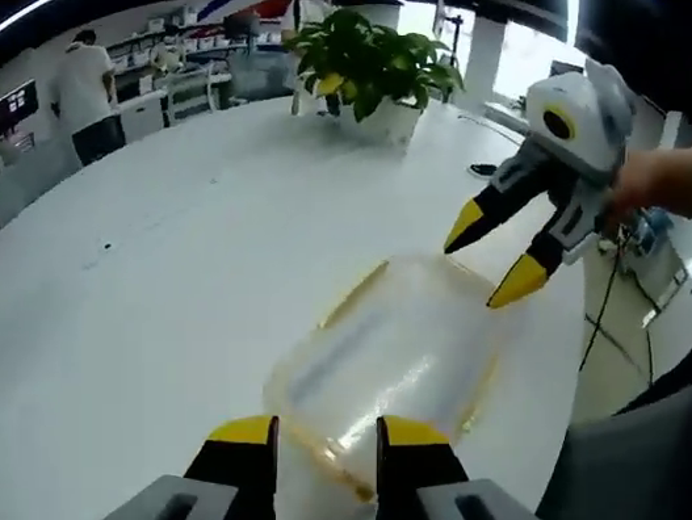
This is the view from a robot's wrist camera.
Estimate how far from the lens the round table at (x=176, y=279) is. About 0.269 meters
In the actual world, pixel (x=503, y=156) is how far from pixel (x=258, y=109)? About 0.848 meters
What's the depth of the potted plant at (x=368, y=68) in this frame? About 0.467 meters
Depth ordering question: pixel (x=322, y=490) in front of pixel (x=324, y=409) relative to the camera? Yes
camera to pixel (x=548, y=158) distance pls About 0.169 meters
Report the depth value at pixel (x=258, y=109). About 0.860 meters
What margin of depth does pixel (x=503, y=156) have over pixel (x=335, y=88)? About 0.295 meters
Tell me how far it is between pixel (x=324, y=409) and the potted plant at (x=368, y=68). About 0.577 meters
